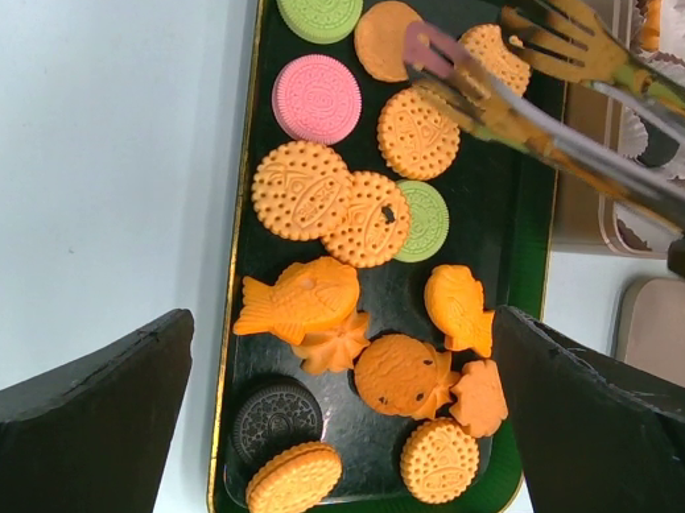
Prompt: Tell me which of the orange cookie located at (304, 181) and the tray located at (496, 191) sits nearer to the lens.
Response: The orange cookie.

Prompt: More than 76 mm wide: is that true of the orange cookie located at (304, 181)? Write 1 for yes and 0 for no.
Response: 0

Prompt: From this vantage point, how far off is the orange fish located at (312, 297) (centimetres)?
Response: About 24.1 cm.

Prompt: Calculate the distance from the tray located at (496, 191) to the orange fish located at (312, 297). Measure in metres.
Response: About 0.138 m.

